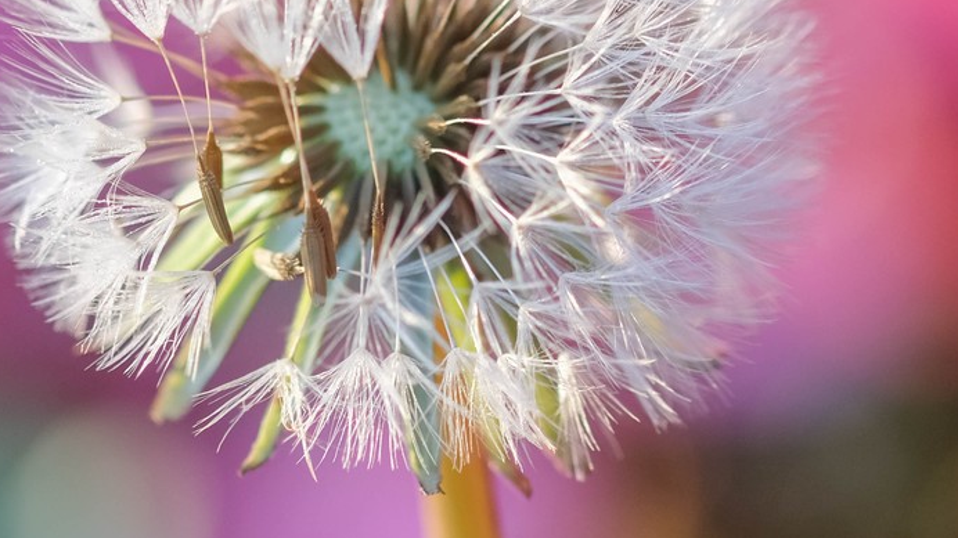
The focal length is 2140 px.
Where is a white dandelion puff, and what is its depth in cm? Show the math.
Pixel: (402, 96)
Edges: (3, 15), (807, 162)
Apparent span = sqrt((807 - 3)**2 + (162 - 15)**2) = 817 px
Physical span ~ 4.4 cm
Depth = focal length * physical span / apparent span = 2140 * 4.4 / 817 = 11.5 cm
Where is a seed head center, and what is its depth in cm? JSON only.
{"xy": [375, 122], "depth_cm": 11.6}
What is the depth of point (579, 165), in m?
0.117
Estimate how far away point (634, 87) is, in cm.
11.6
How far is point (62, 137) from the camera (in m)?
0.122
